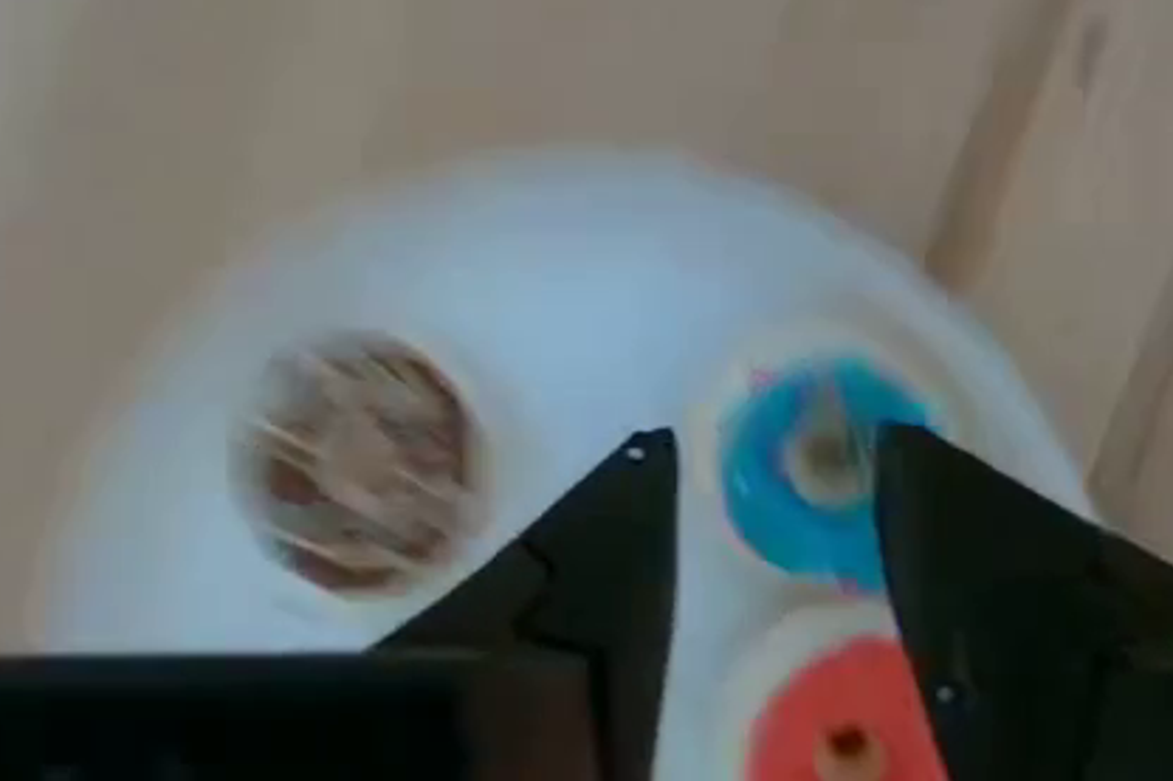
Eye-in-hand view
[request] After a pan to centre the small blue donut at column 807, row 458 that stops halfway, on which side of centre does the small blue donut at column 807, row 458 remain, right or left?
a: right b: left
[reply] a
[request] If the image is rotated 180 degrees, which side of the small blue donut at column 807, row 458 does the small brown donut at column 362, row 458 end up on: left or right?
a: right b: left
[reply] a
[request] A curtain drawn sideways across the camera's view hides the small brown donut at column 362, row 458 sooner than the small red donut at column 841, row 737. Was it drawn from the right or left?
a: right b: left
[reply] b
